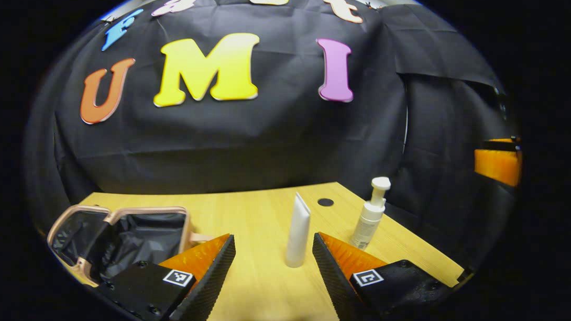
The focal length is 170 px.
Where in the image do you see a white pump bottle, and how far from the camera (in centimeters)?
(371, 213), 24.7 centimeters

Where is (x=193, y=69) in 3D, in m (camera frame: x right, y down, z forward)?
(-0.273, -0.316, 0.371)

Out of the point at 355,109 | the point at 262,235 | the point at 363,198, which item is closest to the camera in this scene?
the point at 262,235

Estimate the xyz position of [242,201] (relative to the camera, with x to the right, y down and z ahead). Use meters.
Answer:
(-0.131, 0.142, 0.477)

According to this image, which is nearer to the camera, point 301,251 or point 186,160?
point 301,251

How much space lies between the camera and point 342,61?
483 millimetres

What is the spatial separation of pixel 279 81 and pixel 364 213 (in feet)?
1.501

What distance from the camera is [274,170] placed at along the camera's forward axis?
0.539m

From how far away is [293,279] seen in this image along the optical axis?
0.722 ft

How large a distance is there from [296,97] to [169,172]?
0.485 meters

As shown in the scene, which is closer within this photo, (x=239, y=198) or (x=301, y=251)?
(x=301, y=251)

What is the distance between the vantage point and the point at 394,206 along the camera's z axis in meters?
0.661

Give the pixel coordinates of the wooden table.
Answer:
(258,295)

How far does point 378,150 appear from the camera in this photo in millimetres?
628

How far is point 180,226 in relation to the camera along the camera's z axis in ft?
0.982

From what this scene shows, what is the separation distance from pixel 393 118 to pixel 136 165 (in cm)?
102.9

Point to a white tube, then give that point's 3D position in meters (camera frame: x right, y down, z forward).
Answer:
(298,232), at (0.020, 0.122, 0.228)

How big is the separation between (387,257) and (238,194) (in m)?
0.482

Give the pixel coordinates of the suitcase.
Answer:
[117,237]

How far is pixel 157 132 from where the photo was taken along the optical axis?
1.287 ft

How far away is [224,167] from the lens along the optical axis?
487mm
